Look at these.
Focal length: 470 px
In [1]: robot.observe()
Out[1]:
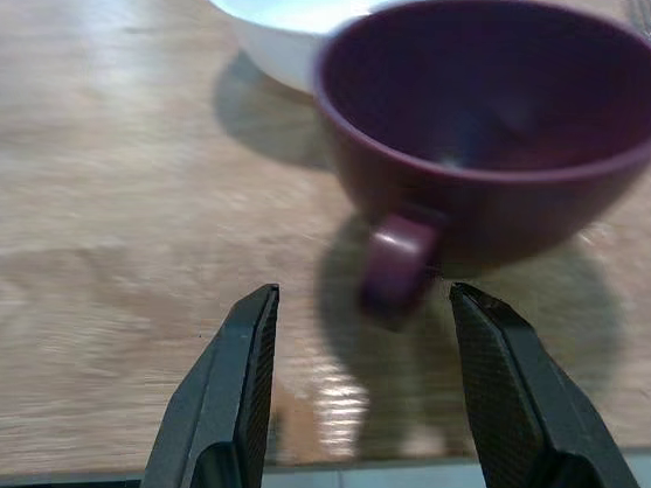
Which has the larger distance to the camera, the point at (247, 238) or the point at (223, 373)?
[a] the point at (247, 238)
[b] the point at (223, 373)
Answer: a
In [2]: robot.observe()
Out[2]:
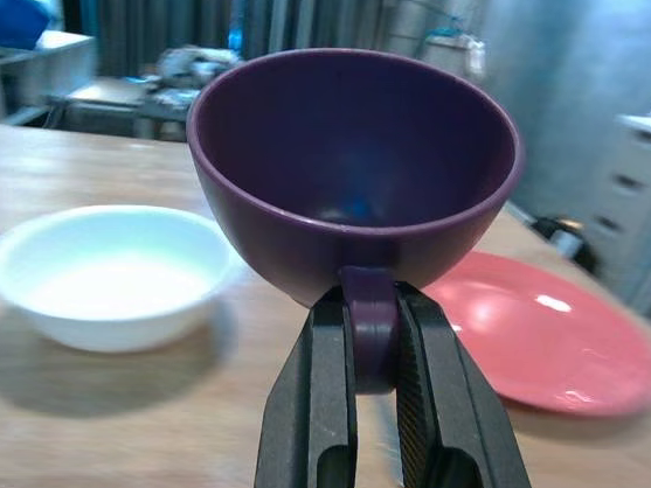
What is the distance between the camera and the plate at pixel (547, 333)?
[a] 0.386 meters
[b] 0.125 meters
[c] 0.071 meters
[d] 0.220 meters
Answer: a
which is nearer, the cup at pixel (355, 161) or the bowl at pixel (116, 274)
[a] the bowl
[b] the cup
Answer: b
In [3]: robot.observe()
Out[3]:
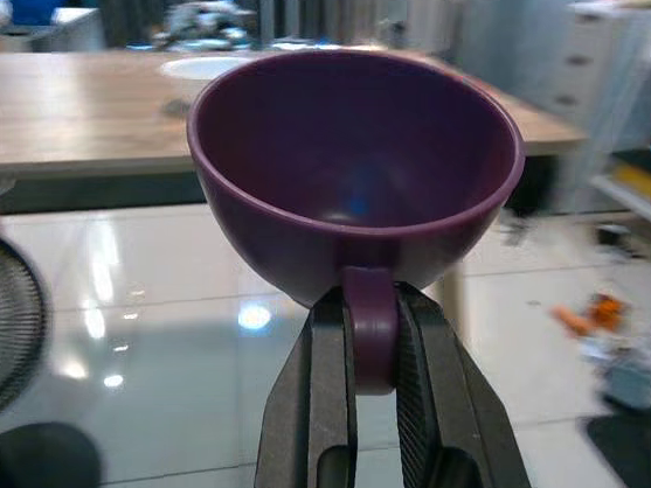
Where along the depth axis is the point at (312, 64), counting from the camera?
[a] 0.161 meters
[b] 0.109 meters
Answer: a
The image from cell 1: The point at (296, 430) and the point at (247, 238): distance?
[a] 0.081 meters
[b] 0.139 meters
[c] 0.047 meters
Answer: a
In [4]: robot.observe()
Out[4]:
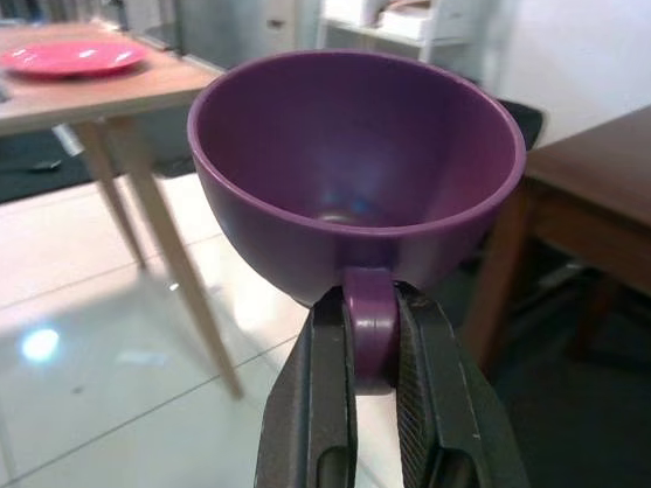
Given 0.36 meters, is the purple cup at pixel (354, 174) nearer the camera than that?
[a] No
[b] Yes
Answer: b
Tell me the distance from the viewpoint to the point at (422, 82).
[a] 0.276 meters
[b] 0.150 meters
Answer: b
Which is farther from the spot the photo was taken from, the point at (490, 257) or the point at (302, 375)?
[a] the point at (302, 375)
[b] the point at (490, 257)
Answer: b
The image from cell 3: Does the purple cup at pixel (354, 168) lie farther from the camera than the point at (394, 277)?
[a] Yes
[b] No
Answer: a
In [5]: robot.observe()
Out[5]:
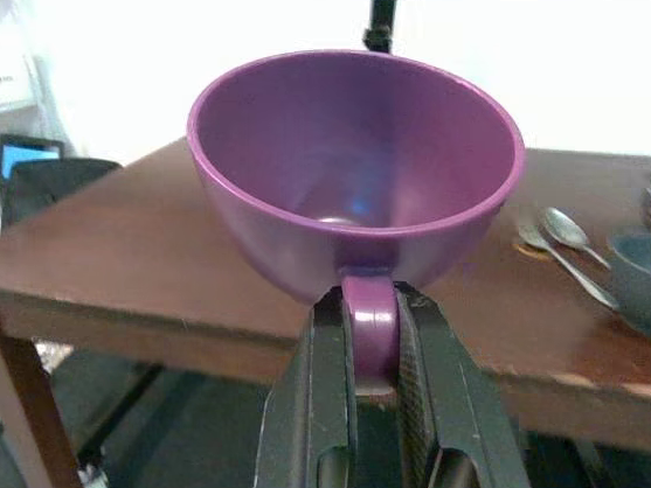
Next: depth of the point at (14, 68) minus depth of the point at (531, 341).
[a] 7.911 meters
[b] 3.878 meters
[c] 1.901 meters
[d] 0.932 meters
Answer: d
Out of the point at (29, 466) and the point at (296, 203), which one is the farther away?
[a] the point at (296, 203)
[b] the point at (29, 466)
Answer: b
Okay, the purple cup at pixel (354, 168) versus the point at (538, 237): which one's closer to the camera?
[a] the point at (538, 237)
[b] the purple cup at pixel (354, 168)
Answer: b
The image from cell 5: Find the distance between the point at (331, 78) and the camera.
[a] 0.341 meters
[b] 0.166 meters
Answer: b
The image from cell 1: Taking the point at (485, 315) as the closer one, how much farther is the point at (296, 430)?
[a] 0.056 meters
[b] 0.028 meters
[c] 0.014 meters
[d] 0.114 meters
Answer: a
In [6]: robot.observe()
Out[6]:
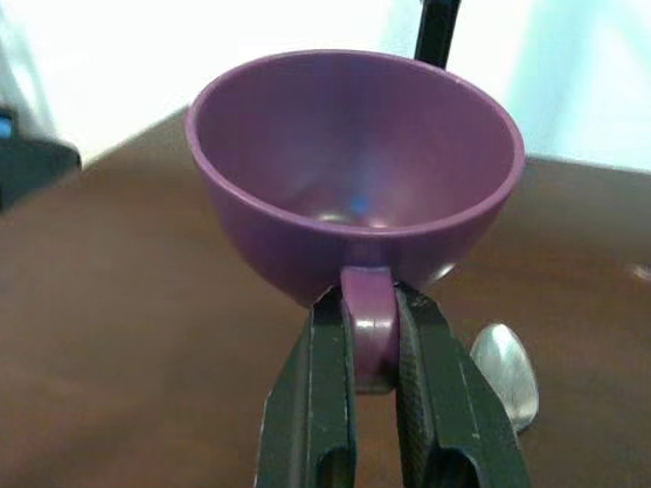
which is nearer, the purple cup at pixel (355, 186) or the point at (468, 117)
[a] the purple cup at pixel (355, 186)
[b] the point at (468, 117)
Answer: b
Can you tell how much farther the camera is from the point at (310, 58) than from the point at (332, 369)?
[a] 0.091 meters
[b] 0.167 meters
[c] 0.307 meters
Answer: a
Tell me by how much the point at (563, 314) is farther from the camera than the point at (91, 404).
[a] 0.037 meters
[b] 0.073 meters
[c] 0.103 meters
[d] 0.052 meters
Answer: c
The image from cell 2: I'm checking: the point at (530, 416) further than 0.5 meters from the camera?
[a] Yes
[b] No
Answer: b
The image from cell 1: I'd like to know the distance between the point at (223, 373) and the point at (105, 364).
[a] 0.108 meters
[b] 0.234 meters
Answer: a
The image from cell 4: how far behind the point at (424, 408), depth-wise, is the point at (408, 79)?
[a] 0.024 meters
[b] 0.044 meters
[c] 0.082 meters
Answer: c
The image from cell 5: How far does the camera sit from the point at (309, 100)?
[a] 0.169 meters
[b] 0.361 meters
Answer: a
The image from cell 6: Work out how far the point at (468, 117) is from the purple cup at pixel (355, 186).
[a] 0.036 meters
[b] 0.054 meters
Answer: b
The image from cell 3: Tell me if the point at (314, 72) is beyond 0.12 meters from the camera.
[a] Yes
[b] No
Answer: a
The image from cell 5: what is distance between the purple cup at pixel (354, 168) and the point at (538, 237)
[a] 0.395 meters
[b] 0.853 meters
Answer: a
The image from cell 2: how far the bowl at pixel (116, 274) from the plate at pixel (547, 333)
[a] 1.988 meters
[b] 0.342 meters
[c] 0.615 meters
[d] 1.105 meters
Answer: b
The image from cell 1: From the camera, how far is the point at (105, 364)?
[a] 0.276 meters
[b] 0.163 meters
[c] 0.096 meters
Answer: b
